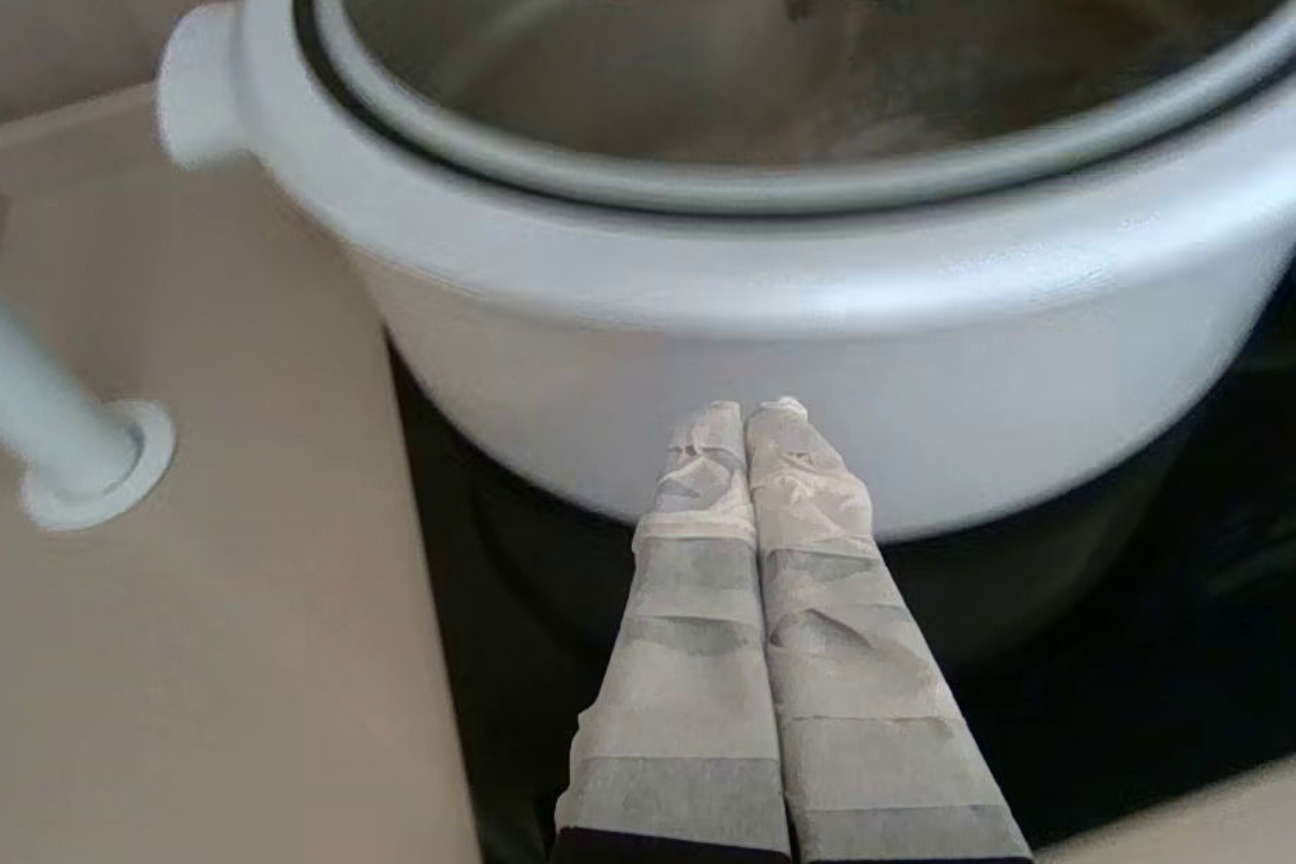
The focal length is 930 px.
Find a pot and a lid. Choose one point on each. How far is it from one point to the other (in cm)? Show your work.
Pot: at (994, 328), depth ~ 20.6 cm
Lid: at (731, 93), depth ~ 38.5 cm
Difference across the image ~ 13.8 cm
Depth difference = 38.5 - 20.6 = 17.9 cm
Straight-line distance = sqrt(difference across the image**2 + depth difference**2) = sqrt(13.8**2 + 17.9**2) = 22.6 cm
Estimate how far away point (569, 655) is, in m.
0.274
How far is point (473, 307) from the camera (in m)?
0.222
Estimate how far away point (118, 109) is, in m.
0.442
